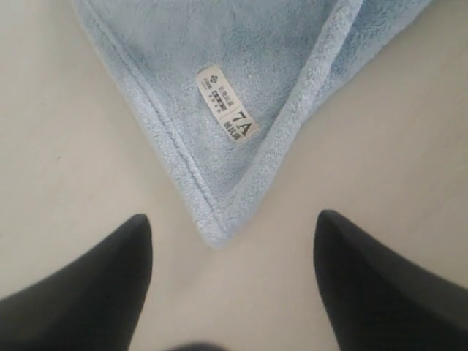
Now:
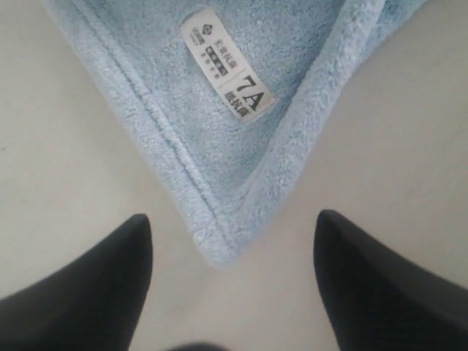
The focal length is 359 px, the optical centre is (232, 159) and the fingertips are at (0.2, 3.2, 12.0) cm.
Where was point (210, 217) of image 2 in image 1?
[209, 211]
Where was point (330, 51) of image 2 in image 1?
[293, 97]
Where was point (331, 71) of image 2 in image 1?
[294, 110]
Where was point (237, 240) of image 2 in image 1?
[228, 226]
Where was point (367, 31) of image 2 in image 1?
[317, 85]
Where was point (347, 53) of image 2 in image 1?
[304, 98]
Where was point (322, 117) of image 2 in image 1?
[288, 140]
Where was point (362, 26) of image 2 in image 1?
[313, 82]
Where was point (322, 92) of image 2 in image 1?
[287, 123]
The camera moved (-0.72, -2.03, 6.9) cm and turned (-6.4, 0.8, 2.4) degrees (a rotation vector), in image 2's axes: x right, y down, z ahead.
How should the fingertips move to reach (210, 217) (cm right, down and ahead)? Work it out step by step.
Same point in image 1: (209, 211)
Lens distortion: small
Corrected for the turn = (209, 211) rotated by (6.4, -0.8, -2.4) degrees = (206, 172)
Shift in y = 172 - 217 = -45 px
Pixels from centre = 172 - 159 = 13 px
Depth = (focal length * move down - pixels from centre * move ahead) / shift = (359 * (-2.03) - 13 * 6.9) / (-45) = (-728.77 - 89.7) / (-45) = -818.47 / (-45) = 18.2 cm
Right of the camera = (x - centre x) * depth / focal length = (210 - 232) * 18.2 / 359 = -1.1 cm
Down from the camera = (y - centre y) * depth / focal length = (217 - 159) * 18.2 / 359 = 2.9 cm
From the fingertips = (right, down, depth) - fingertips = (-1.1, 2.9, 18.2) - (0.2, 3.2, 12.0) = (-1.3, -0.3, 6.2) cm
Between the fingers? no
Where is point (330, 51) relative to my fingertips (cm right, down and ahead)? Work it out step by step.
Same point in image 1: (293, 97)
Lens distortion: small
Corrected for the turn = (293, 97) rotated by (6.4, -0.8, -2.4) degrees = (286, 52)
Shift in x = 286 - 330 = -44 px
Pixels from centre = 286 - 232 = 54 px
Depth = (focal length * move right - pixels from centre * move ahead) / shift = (359 * (-0.72) - 54 * 6.9) / (-44) = (-258.48 - 372.6) / (-44) = -631.08 / (-44) = 14.3 cm
Right of the camera = (x - centre x) * depth / focal length = (330 - 232) * 14.3 / 359 = 3.9 cm
Down from the camera = (y - centre y) * depth / focal length = (51 - 159) * 14.3 / 359 = -4.3 cm
From the fingertips = (right, down, depth) - fingertips = (3.9, -4.3, 14.3) - (0.2, 3.2, 12.0) = (3.7, -7.5, 2.3) cm
Between the fingers? no
